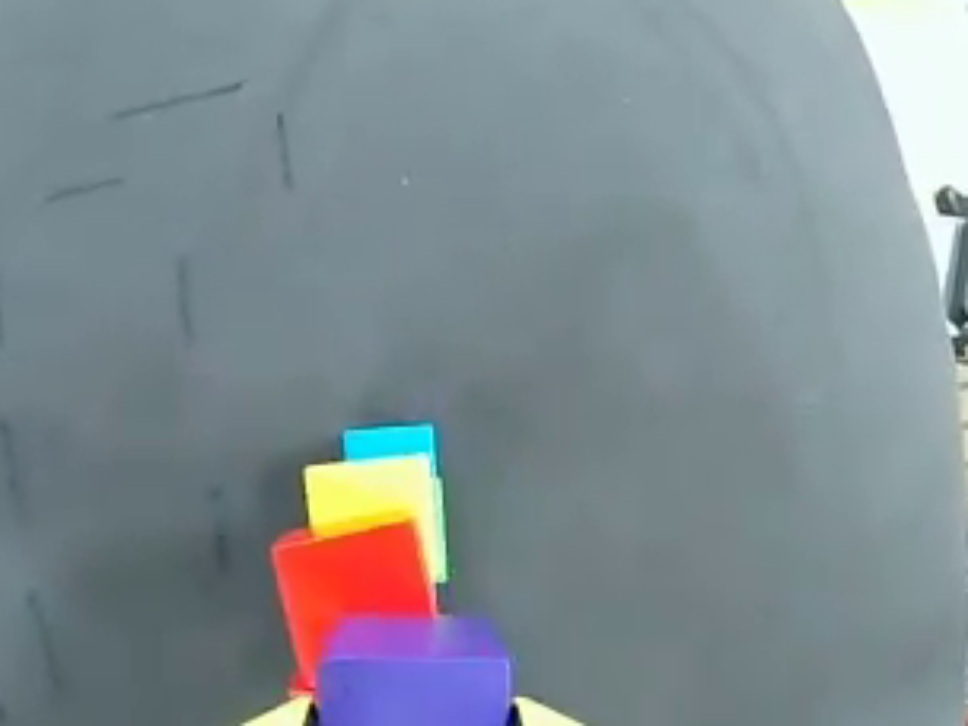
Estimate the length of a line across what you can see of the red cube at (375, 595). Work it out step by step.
Actual size ≈ 3.0 cm
Edge pixels: (284, 613), (431, 585)
Size in the image = √((431 − 284)² + (613 − 585)²) = 150 px
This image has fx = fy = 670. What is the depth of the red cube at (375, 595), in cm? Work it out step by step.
Depth = focal length × actual size ÷ size in the image = 670 × 3.0 ÷ 150 = 13.4 cm
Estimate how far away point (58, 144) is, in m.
0.242
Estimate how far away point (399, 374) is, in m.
0.251
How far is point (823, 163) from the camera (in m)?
0.273
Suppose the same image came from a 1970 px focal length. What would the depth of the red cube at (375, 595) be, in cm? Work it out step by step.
Depth = focal length × actual size ÷ size in the image = 1970 × 3.0 ÷ 150 = 39.4 cm
